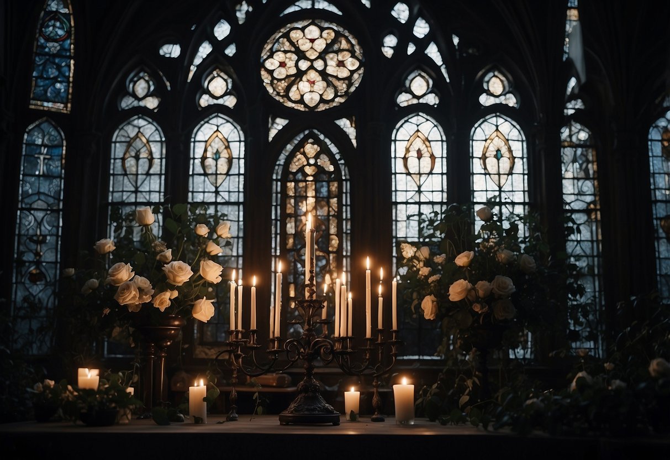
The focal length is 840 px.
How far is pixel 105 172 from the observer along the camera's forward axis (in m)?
9.02

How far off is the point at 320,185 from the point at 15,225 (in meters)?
3.14

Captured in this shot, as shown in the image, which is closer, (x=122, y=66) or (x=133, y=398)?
(x=133, y=398)

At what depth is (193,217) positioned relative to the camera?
6.11 meters

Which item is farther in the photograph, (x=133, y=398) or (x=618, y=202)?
(x=618, y=202)

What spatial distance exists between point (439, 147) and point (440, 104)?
50 centimetres

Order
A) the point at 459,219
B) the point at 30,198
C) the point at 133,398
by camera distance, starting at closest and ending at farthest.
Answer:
1. the point at 133,398
2. the point at 459,219
3. the point at 30,198

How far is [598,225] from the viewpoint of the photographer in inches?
354

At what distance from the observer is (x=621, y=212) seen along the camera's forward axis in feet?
28.8

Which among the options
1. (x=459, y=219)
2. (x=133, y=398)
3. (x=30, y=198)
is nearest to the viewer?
(x=133, y=398)

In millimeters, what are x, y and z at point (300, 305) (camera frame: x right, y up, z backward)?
(-177, -390, -4348)

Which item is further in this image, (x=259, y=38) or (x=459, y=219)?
(x=259, y=38)

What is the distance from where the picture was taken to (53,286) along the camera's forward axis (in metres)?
8.45

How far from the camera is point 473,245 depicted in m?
6.64

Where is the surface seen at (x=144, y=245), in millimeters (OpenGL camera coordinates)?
(-1198, -96, -5285)

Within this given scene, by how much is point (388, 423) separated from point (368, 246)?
426 cm

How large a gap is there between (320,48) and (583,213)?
342cm

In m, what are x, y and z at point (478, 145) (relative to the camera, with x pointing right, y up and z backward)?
(1.56, 0.92, -9.17)

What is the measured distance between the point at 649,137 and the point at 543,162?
134 centimetres

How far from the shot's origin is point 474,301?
16.6 ft

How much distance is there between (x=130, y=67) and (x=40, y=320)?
2.96m

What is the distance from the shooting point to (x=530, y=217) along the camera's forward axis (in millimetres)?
6551

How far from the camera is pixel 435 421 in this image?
4.50 m
